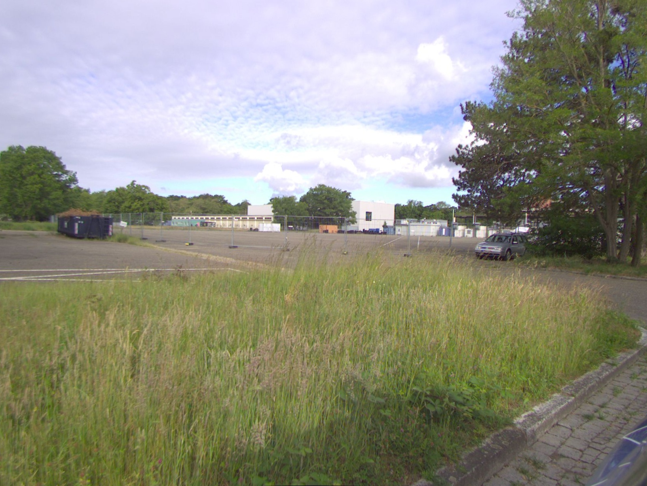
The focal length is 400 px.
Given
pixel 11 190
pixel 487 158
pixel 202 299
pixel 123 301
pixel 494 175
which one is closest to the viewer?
pixel 123 301

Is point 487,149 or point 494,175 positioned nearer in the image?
point 487,149

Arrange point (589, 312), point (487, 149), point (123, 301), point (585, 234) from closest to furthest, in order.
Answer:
point (123, 301) < point (589, 312) < point (585, 234) < point (487, 149)

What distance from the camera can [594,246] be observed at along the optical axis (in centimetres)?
1921

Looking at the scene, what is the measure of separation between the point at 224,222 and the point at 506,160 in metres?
18.2

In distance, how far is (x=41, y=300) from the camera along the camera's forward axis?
4.72m

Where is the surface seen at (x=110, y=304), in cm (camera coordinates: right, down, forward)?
(-249, 69, 464)

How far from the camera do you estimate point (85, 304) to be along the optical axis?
4.63 metres

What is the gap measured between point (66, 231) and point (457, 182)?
28537 millimetres

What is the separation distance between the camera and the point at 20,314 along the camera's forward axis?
4.46 m

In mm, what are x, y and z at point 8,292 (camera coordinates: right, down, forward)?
(-4454, 678, 5572)

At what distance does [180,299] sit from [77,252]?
44.8 ft

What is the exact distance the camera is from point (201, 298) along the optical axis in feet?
18.0

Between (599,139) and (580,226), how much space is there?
5.11 metres

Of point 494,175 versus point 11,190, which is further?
point 11,190

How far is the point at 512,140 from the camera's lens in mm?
22593

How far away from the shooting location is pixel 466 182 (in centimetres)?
2866

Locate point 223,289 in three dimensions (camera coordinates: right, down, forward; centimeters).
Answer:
(-161, 71, 642)

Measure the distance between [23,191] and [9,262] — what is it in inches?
2486

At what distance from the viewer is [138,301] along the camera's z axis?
4.75m

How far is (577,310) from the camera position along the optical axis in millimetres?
5859

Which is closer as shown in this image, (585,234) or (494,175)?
(585,234)

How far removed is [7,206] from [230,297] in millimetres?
74009
